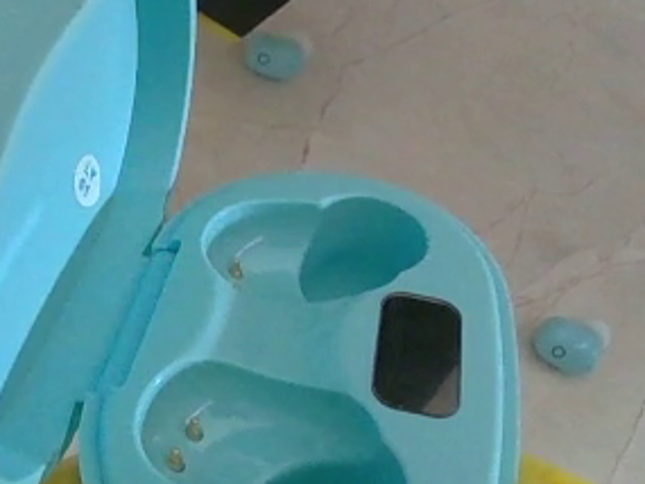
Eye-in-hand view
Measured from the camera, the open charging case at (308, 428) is 8.4 centimeters away.
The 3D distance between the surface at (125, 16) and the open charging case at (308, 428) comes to 4.8 centimeters.
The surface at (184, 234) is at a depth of 9.8 centimeters.
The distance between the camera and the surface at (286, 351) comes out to 8.7 centimeters.
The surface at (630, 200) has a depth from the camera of 34.7 centimeters.
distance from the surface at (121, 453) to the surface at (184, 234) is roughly 3.0 centimeters
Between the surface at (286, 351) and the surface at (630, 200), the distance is 28.8 centimeters.
